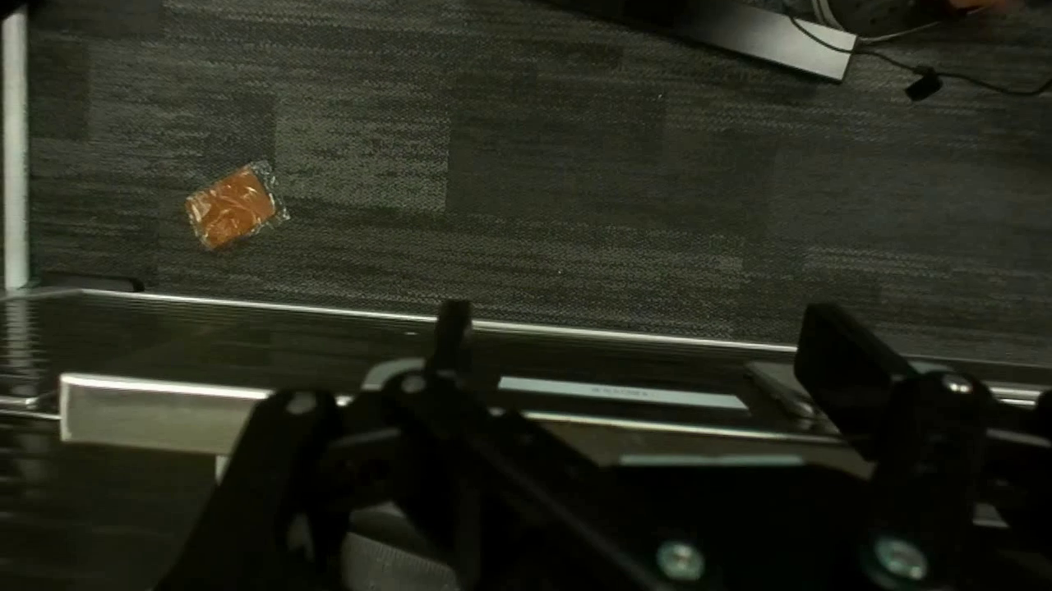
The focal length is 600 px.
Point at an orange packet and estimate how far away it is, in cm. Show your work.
Location: (234, 206)
Endpoints: (192, 227), (275, 188)
Apparent span = √((275 - 192)² + (227 - 188)²) = 92 px
Actual span ≈ 16.2 cm
Depth = focal length × actual span / apparent span = 600 × 16.2 / 92 = 105.7 cm
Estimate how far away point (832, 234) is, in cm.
100.2
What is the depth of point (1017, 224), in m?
0.992
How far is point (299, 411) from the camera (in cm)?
10.2
